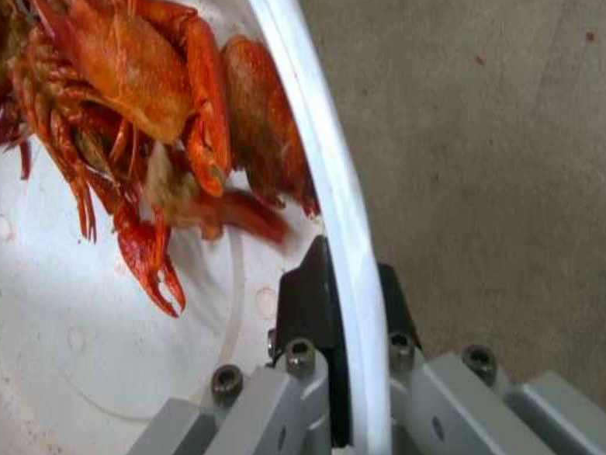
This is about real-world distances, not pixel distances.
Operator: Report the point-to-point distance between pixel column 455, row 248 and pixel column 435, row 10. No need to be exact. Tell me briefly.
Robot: Just about 324 millimeters.
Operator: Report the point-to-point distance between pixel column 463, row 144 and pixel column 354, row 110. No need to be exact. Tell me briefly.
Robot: Just about 203 millimeters.
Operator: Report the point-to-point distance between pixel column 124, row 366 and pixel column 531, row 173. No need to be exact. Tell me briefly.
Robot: Just about 687 millimeters.
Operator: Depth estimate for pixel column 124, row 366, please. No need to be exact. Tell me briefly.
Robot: The camera is 199 millimeters from pixel column 124, row 366.
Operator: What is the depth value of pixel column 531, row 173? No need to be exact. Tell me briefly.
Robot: It's about 661 millimeters away.
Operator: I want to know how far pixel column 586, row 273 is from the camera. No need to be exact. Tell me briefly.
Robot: 666 millimeters, roughly.
